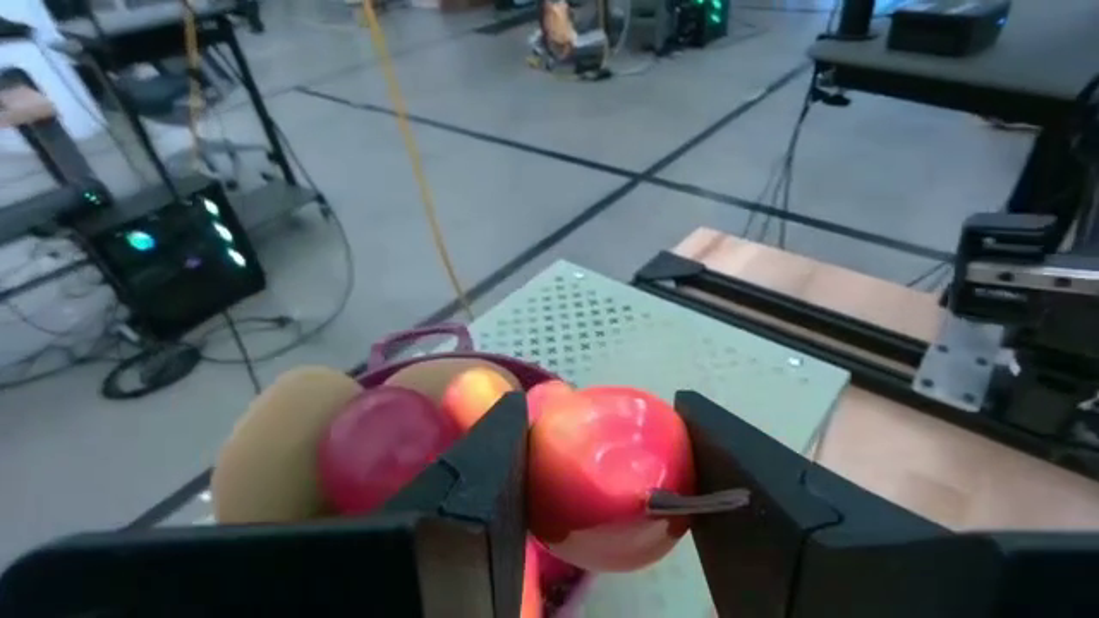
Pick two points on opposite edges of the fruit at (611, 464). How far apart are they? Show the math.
True span ~ 2.9 cm
Endpoints: (611, 387), (611, 570)
Span in the image = 570 - 387 = 183 px
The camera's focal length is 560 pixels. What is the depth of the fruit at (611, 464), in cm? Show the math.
Distance from the camera = focal length * true span / span in the image = 560 * 2.9 / 183 = 8.9 cm
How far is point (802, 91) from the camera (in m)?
3.437
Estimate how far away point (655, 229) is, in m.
2.388
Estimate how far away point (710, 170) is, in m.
2.770
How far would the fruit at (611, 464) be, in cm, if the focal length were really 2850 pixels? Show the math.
Distance from the camera = focal length * true span / span in the image = 2850 * 2.9 / 183 = 45.2 cm
